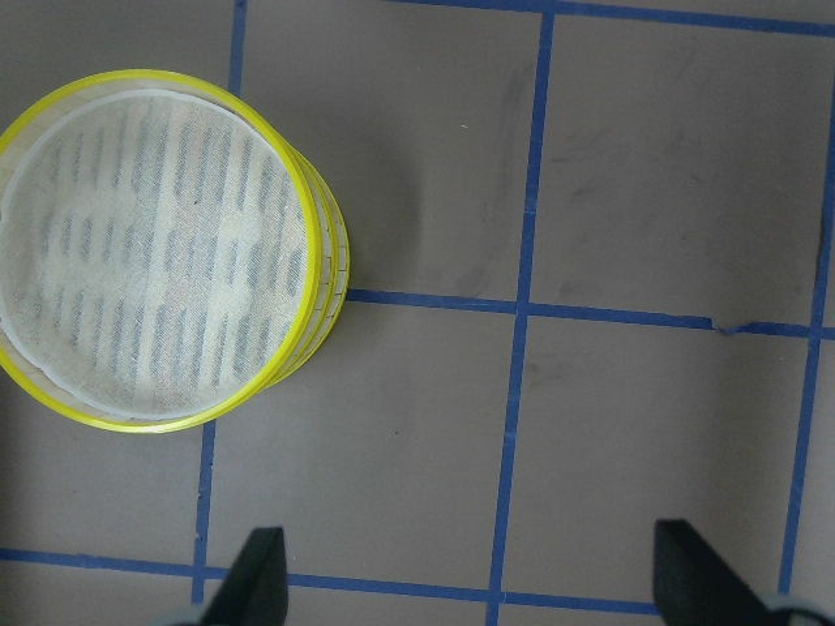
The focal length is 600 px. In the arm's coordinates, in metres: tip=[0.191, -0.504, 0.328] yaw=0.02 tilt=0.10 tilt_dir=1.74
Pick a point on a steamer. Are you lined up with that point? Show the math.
Steamer: at (158, 249)
Spot straight below the gripper: (443, 386)
Offset right in the image ≈ -0.188 m
Offset up in the image ≈ 0.104 m
Image right, in the arm's axes = (cos(yaw), sin(yaw)) = (cos(0.02), sin(0.02)) = (1.000, 0.020)
Image up, in the arm's axes = (-sin(yaw), cos(yaw)) = (-0.020, 1.000)
Move = offset right × image right + offset up × image up = -0.188 × (1.000, 0.020) + 0.104 × (-0.020, 1.000) = (-0.190, 0.100) m
New position = tip + move = (0.191, -0.504) + (-0.190, 0.100) = (0.001, -0.404) m
Length of the move = √((-0.190)² + 0.100²) = 0.215 m
Lined up (within 0.02 m)? 0.215 ≥ 0.02, so no
